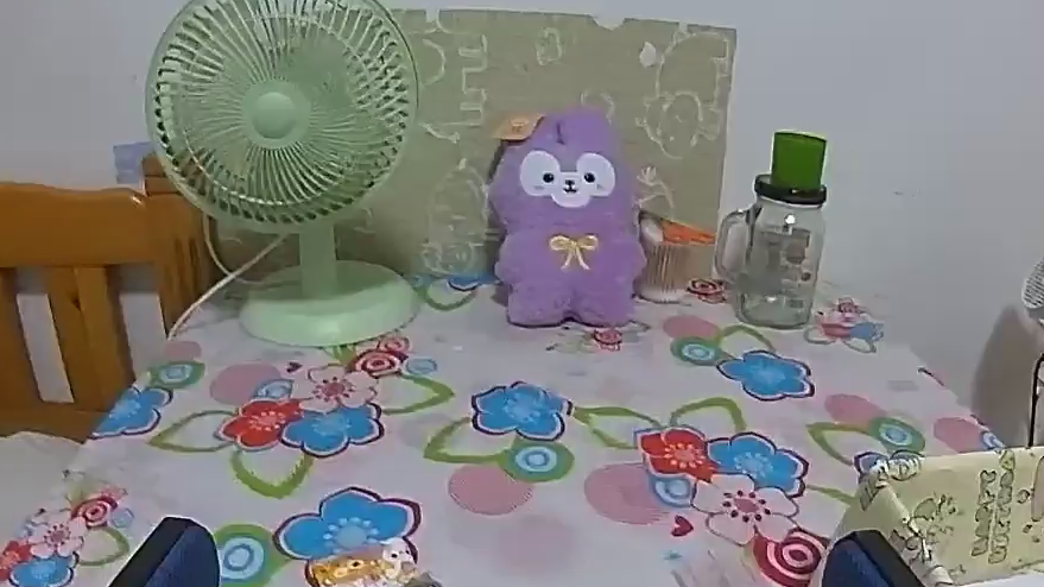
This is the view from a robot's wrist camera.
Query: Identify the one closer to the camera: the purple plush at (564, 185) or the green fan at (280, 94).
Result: the green fan
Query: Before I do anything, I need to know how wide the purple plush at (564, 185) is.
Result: around 12.8 centimeters
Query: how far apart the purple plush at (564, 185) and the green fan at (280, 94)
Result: around 28.7 centimeters
